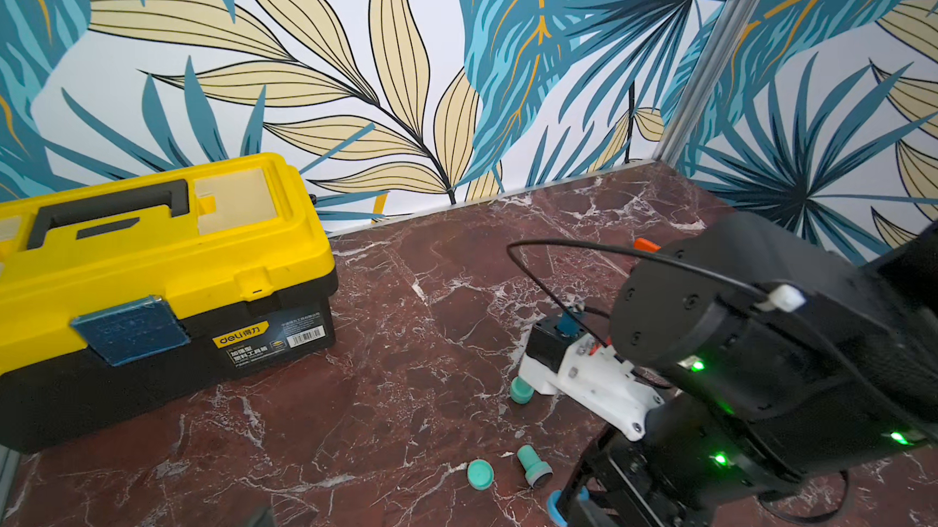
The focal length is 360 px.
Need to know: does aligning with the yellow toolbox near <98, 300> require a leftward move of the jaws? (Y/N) Y
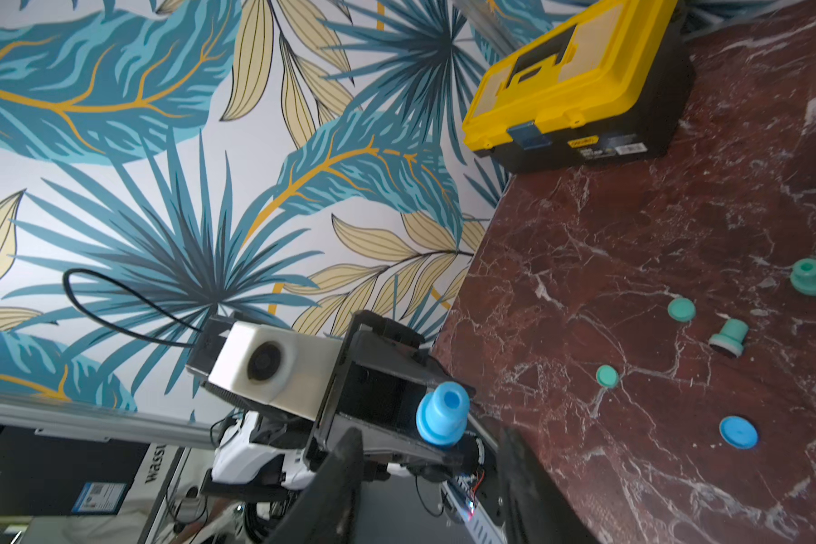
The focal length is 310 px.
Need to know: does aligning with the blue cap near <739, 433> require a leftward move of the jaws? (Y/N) N
